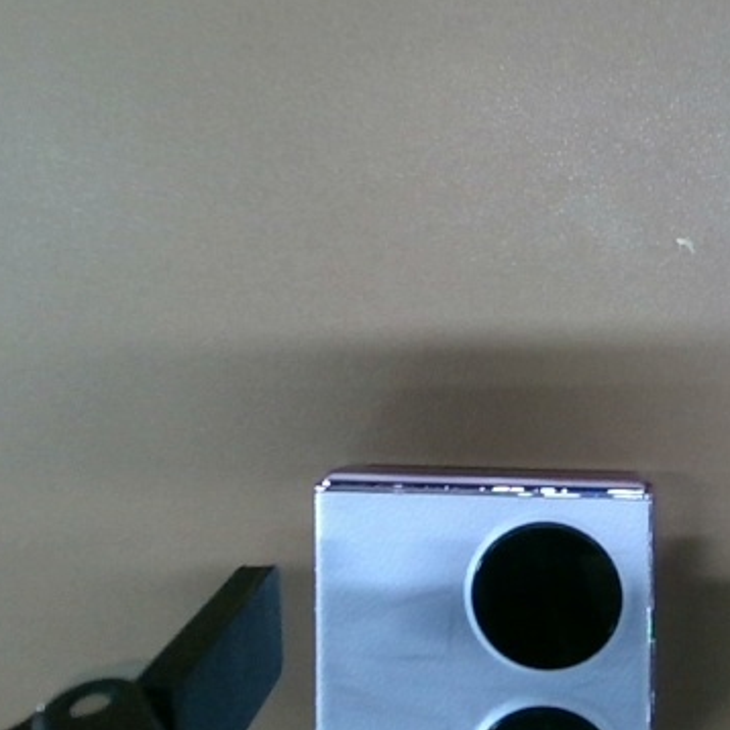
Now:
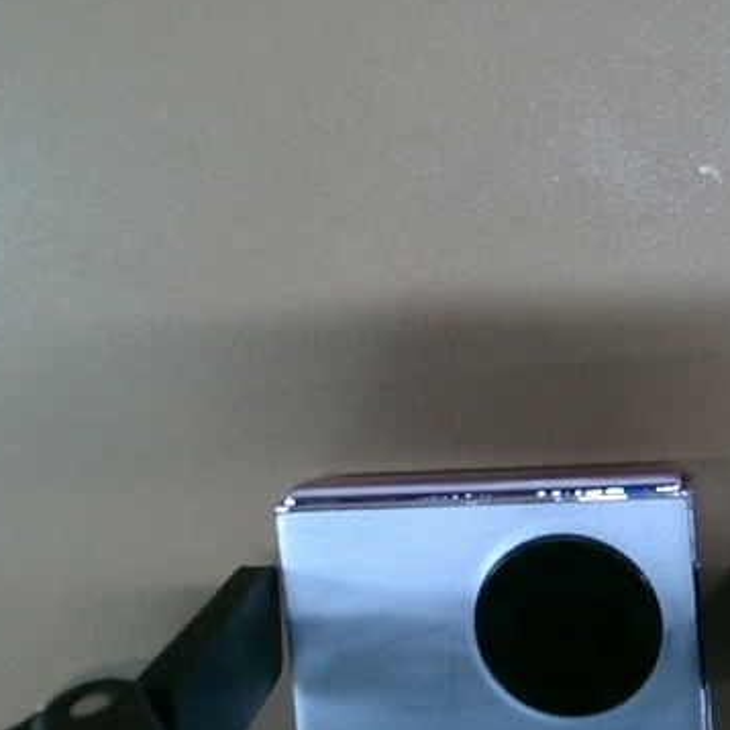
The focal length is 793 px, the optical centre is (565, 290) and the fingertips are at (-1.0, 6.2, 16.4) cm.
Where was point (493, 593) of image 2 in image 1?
[488, 567]
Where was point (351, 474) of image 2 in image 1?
[376, 464]
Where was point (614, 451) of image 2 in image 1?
[592, 461]
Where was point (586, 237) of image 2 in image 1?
[582, 286]
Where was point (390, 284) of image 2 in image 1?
[420, 312]
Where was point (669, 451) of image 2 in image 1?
[636, 464]
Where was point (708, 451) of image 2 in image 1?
[667, 466]
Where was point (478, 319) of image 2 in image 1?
[489, 346]
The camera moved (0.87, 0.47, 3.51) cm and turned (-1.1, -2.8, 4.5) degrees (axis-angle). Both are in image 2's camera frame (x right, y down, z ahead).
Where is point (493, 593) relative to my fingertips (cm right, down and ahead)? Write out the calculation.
Same point in image 1: (488, 567)
Lens distortion: small
Corrected for the turn = (488, 567) rotated by (1.1, 2.8, -4.5) degrees = (548, 553)
Parallax in x = 548 − 493 = 55 px
Pixels from centre = 548 − 565 = -17 px
Depth = (focal length × move right − pixels from centre × move ahead) / parallax = (793 × 0.87 − (-17) × 3.51) / 55 = (689.91 − (-59.67)) / 55 = 749.58 / 55 = 13.6 cm
Right of the camera = (x − centre x) × depth / focal length = (493 − 565) × 13.6 / 793 = -1.2 cm
Down from the camera = (y − centre y) × depth / focal length = (593 − 290) × 13.6 / 793 = 5.2 cm
Offset = (right, down, depth) − fingertips = (-1.2, 5.2, 13.6) − (-1.0, 6.2, 16.4) = (-0.2, -1.0, -2.8) cm
Between the fingers? maybe
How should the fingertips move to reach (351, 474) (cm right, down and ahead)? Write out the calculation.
Same point in image 1: (376, 464)
Lens distortion: small
Corrected for the turn = (376, 464) rotated by (1.1, 2.8, -4.5) degrees = (431, 459)
Parallax in x = 431 − 351 = 80 px
Pixels from centre = 431 − 565 = -134 px
Depth = (focal length × move right − pixels from centre × move ahead) / parallax = (793 × 0.87 − (-134) × 3.51) / 80 = (689.91 − (-470.34)) / 80 = 1160.25 / 80 = 14.5 cm
Right of the camera = (x − centre x) × depth / focal length = (351 − 565) × 14.5 / 793 = -3.9 cm
Down from the camera = (y − centre y) × depth / focal length = (474 − 290) × 14.5 / 793 = 3.4 cm
Offset = (right, down, depth) − fingertips = (-3.9, 3.4, 14.5) − (-1.0, 6.2, 16.4) = (-2.9, -2.8, -1.9) cm
Between the fingers? no
